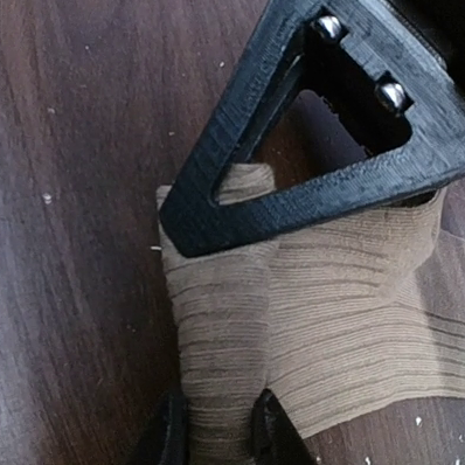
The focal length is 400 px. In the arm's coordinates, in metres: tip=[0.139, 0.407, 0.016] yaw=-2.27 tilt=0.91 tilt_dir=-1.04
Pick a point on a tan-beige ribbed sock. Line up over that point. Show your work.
Tan-beige ribbed sock: pixel (363, 312)
Where the gripper would land: (219, 405)
Offset right in the image: about 0.057 m
Offset up in the image: about 0.026 m
Image right, in the arm's axes = (cos(yaw), sin(yaw)) = (cos(-2.27), sin(-2.27)) = (-0.644, -0.765)
Image up, in the arm's axes = (-sin(yaw), cos(yaw)) = (0.765, -0.644)
Move = offset right * image right + offset up * image up = 0.057 * (-0.644, -0.765) + 0.026 * (0.765, -0.644) = (-0.017, -0.060) m
Goal = tip + move = (0.139, 0.407) + (-0.017, -0.060) = (0.122, 0.347) m
Length of the move = sqrt((-0.017)^2 + (-0.060)^2) = 0.062 m
Lined up before moving (within 0.02 m)? 0.062 >= 0.02, so no
